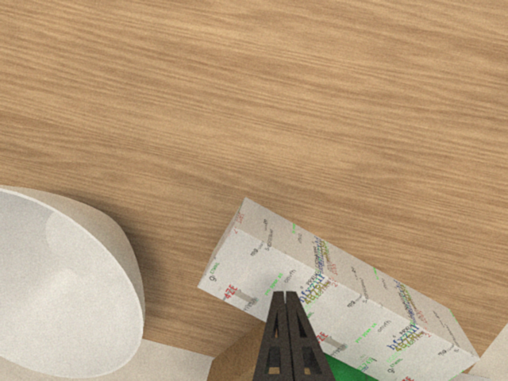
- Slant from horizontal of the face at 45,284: 51°
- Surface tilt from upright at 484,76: 90°
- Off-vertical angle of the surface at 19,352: 20°
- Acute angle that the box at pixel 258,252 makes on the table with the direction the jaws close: 29°
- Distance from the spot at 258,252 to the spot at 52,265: 17 cm
